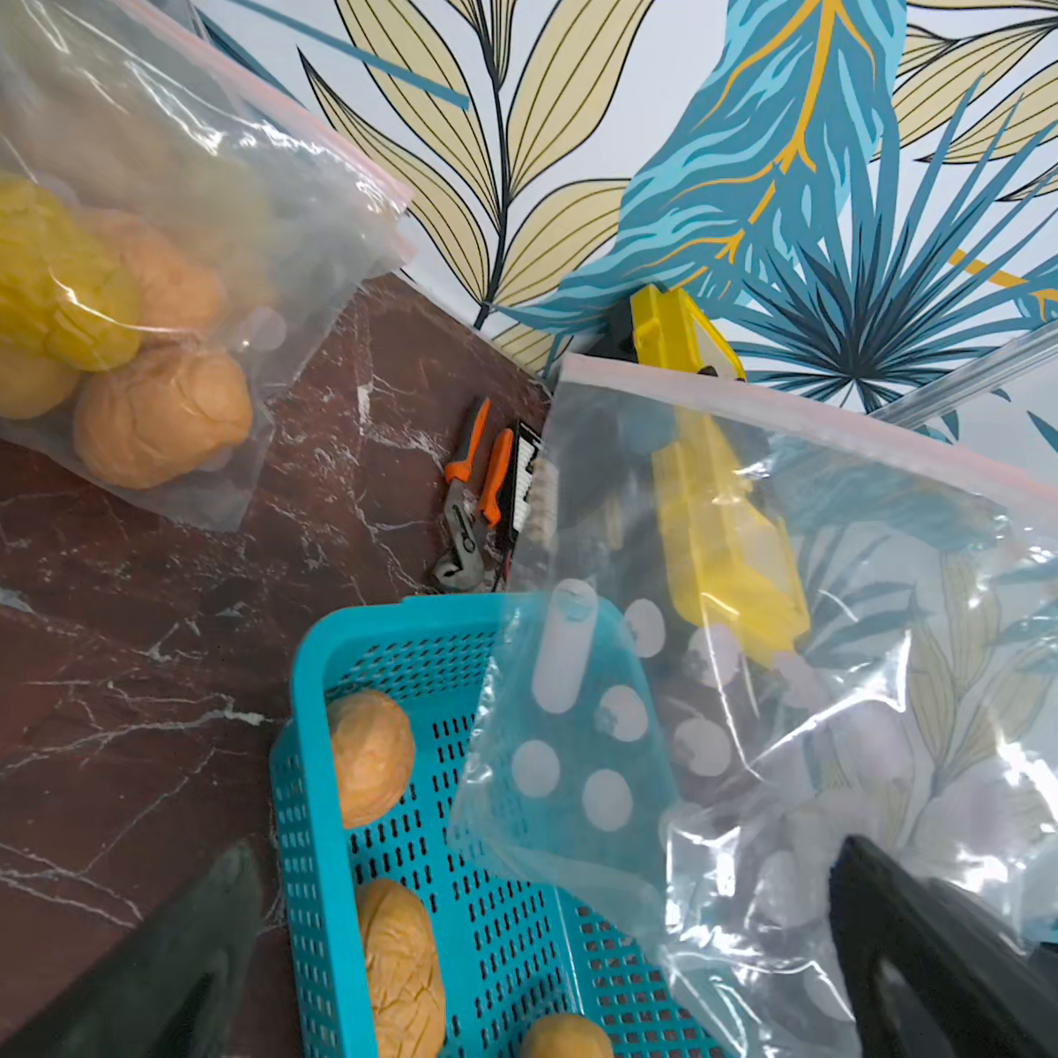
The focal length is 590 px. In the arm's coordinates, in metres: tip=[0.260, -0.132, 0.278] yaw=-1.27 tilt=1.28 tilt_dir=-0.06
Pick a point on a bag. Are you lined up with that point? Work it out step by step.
Bag: at (20, 204)
Where the gripper would land if lowered straight down: (36, 940)
Gap right in the picture ~ -0.127 m
Gap up in the picture ~ 0.214 m
Picture right, in the arm's axes = (cos(yaw), sin(yaw)) = (cos(-1.27), sin(-1.27)) = (0.296, -0.955)
Picture up, in the arm's axes = (-sin(yaw), cos(yaw)) = (0.955, 0.296)
Move = gap right * picture right + gap up * picture up = -0.127 * (0.296, -0.955) + 0.214 * (0.955, 0.296) = (0.167, 0.185) m
Goal = tip + move = (0.260, -0.132) + (0.167, 0.185) = (0.427, 0.053) m
Distance to move = sqrt(0.167**2 + 0.185**2) = 0.249 m
Lined up (within 0.02 m)? 0.249 >= 0.02, so no
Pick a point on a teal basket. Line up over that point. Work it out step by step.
Teal basket: at (532, 957)
Where the gripper would land if lowered straight down: (36, 940)
Gap right in the picture ~ 0.280 m
Gap up in the picture ~ 0.004 m
Picture right, in the arm's axes = (cos(yaw), sin(yaw)) = (cos(-1.27), sin(-1.27)) = (0.296, -0.955)
Picture up, in the arm's axes = (-sin(yaw), cos(yaw)) = (0.955, 0.296)
Move = gap right * picture right + gap up * picture up = 0.280 * (0.296, -0.955) + 0.004 * (0.955, 0.296) = (0.087, -0.266) m
Goal = tip + move = (0.260, -0.132) + (0.087, -0.266) = (0.347, -0.398) m
Distance to move = sqrt(0.087**2 + (-0.266)**2) = 0.280 m
Lined up before the move (within 0.02 m)? 0.280 >= 0.02, so no
